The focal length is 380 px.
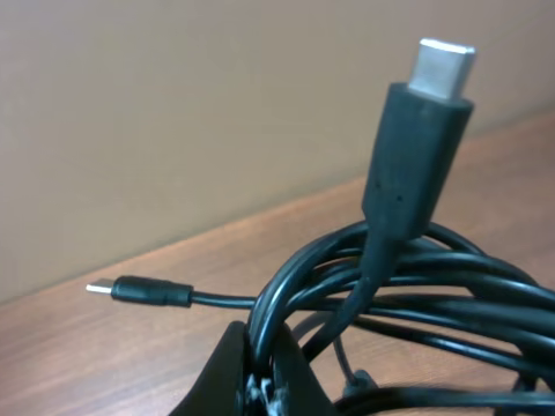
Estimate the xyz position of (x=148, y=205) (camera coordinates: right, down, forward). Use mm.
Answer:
(-205, -5, 587)

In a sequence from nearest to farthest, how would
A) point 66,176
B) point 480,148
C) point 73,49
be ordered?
point 73,49, point 66,176, point 480,148

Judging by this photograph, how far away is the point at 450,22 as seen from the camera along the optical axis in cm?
50.6

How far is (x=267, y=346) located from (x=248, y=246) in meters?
0.490

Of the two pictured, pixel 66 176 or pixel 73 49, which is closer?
pixel 73 49

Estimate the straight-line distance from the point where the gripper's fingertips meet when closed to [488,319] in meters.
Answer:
0.060

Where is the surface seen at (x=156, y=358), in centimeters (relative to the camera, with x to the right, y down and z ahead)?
(-15.4, 19.2, 46.8)

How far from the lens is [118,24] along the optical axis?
42.9 centimetres

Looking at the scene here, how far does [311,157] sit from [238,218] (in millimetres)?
158

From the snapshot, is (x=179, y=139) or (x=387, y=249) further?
(x=179, y=139)

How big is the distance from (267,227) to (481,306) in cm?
49.5

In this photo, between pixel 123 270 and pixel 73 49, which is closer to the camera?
pixel 73 49

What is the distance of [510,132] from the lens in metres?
0.584

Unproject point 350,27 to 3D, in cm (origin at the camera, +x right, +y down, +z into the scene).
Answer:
(9.4, -23.4, 48.6)

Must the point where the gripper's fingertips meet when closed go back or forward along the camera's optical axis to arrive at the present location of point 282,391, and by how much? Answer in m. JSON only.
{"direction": "back", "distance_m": 0.033}

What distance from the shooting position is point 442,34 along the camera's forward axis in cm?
51.2

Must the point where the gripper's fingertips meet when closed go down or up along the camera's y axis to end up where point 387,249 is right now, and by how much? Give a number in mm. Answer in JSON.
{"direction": "up", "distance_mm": 25}

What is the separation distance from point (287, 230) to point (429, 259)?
47.0cm

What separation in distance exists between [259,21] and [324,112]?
0.514 ft

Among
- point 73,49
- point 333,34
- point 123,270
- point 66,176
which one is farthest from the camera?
point 123,270

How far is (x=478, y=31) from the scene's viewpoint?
52.0 cm

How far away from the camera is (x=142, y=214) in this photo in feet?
1.951

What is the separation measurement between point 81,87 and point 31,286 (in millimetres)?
388

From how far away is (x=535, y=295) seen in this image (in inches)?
3.81

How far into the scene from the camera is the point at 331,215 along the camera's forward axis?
0.568 metres

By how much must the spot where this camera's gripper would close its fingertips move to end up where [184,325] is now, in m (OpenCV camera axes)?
(-0.120, 0.123, 0.399)

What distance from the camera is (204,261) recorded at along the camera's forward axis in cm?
57.5
